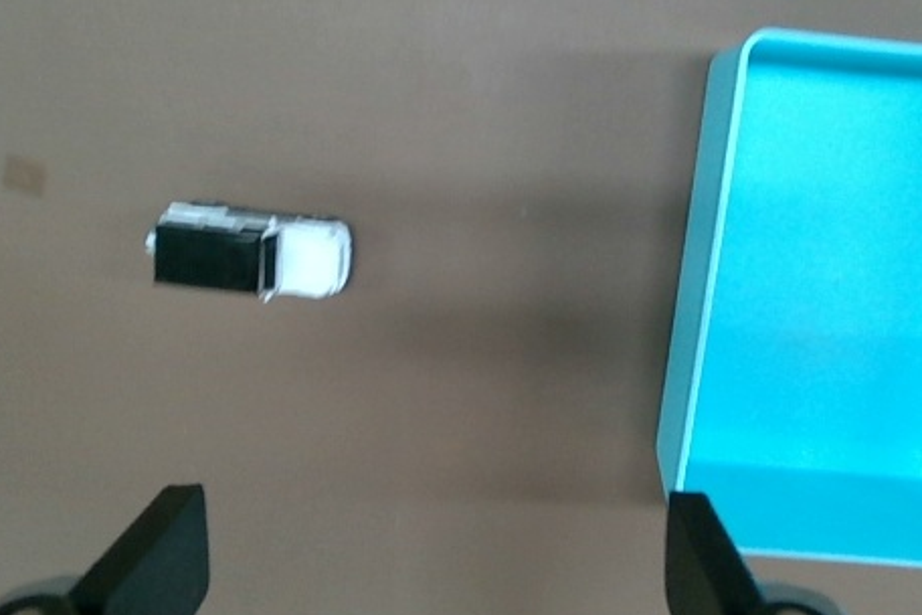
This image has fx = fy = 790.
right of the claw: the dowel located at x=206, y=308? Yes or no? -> I don't see any dowel in this image.
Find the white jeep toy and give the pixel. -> x=249, y=255
